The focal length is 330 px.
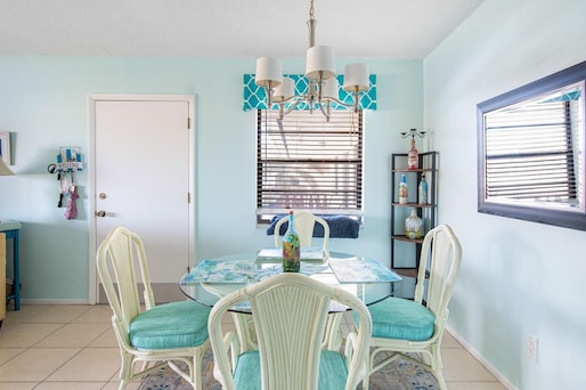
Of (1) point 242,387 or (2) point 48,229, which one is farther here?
(2) point 48,229

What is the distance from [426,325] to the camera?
1.68 metres

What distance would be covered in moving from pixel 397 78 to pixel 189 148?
6.90 feet

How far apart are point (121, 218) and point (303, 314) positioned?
280 cm

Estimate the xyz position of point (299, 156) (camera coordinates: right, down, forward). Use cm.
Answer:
(6, -38, 328)

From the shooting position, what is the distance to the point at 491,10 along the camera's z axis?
208cm

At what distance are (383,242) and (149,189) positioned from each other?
2.31m

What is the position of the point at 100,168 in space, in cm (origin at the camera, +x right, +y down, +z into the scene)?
(-184, -26, 320)

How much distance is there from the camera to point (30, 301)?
3263 mm

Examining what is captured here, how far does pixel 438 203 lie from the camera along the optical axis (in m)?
2.88

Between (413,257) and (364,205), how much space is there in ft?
2.29

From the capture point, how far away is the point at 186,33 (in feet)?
8.66

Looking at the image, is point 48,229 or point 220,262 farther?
point 48,229

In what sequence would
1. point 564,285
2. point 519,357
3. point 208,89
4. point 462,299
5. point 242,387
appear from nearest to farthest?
1. point 242,387
2. point 564,285
3. point 519,357
4. point 462,299
5. point 208,89

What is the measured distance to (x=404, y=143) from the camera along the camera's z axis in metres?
3.22

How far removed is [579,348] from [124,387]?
6.86ft

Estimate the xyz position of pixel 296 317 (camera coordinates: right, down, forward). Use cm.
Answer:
(1, 36, 99)

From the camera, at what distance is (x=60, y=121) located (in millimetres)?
3193

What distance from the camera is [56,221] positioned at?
3229 mm

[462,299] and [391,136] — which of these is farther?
[391,136]

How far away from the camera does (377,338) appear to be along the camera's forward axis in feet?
5.54

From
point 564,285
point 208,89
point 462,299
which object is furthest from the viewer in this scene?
point 208,89

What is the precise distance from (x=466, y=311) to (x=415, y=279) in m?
0.72
